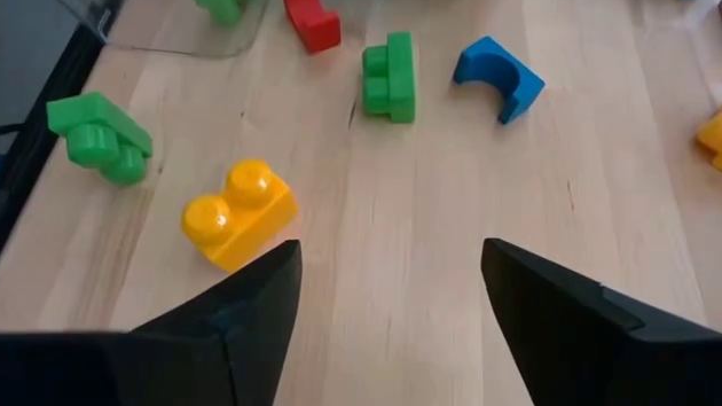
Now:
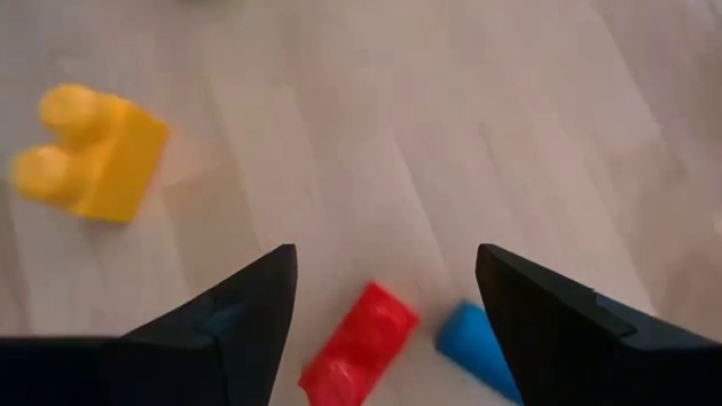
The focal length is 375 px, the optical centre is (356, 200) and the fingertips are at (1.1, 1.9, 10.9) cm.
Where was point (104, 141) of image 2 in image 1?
[257, 210]
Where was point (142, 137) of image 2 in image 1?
[279, 214]
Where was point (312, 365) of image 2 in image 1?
out of view
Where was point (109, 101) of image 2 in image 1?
[277, 183]
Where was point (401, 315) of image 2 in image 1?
out of view
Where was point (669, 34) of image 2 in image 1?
out of view
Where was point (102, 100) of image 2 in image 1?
[274, 181]
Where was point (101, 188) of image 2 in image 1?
[233, 244]
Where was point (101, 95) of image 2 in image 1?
[275, 177]
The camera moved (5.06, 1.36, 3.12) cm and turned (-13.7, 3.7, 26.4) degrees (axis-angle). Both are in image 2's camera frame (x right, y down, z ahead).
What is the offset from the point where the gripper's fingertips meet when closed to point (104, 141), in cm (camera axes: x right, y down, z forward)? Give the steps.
Match in image 1: (257, 210)
Lens distortion: small
Corrected for the turn = (257, 210) rotated by (13.7, -3.7, -26.4) degrees = (225, 172)
Shift in x = 225 - 104 = 121 px
Pixels from centre = 225 - 356 = -131 px
Depth = (focal length × move right - pixels from centre × move ahead) / shift = (375 × 5.06 - (-131) × 3.12) / 121 = (1897.5 - (-408.72)) / 121 = 2306.22 / 121 = 19.1 cm
Right of the camera ≈ -13.0 cm
Down from the camera ≈ -3.0 cm
From the fingertips = (right, down, depth) - fingertips = (-13.0, -3.0, 19.1) - (1.1, 1.9, 10.9) = (-14.1, -4.9, 8.2) cm
Between the fingers? no
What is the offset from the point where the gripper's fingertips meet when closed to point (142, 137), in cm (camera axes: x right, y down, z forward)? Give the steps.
Match in image 1: (279, 214)
Lens distortion: small
Corrected for the turn = (279, 214) rotated by (13.7, -3.7, -26.4) degrees = (247, 166)
Shift in x = 247 - 142 = 105 px
Pixels from centre = 247 - 356 = -109 px
Depth = (focal length × move right - pixels from centre × move ahead) / shift = (375 × 5.06 - (-109) × 3.12) / 105 = (1897.5 - (-340.08)) / 105 = 2237.58 / 105 = 21.3 cm
Right of the camera = (x - centre x) × depth / focal length = (142 - 356) × 21.3 / 375 = -12.2 cm
Down from the camera = (y - centre y) × depth / focal length = (137 - 200) × 21.3 / 375 = -3.6 cm
From the fingertips = (right, down, depth) - fingertips = (-12.2, -3.6, 21.3) - (1.1, 1.9, 10.9) = (-13.3, -5.5, 10.4) cm
Between the fingers? no
